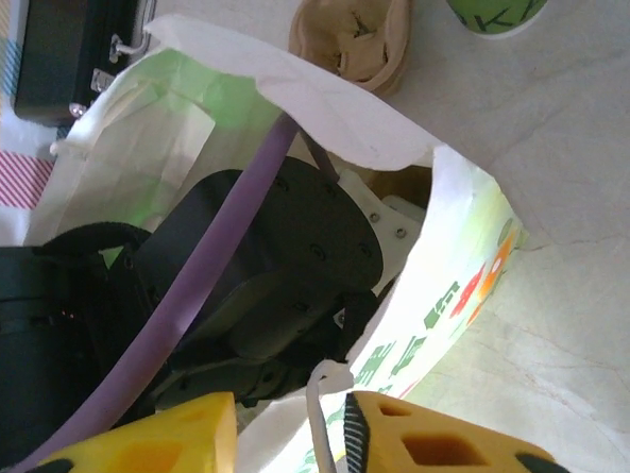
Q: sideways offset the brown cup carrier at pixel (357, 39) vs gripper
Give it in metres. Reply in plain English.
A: Maybe 0.061 m to the right.
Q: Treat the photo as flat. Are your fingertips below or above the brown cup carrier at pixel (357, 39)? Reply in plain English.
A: The fingertips appear below the brown cup carrier at pixel (357, 39) in the photo.
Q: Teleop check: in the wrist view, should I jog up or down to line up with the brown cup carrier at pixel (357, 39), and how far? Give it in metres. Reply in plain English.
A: Moving 0.082 m up aligns it.
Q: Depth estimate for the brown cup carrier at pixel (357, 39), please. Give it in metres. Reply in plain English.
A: The brown cup carrier at pixel (357, 39) sits about 0.367 m away.
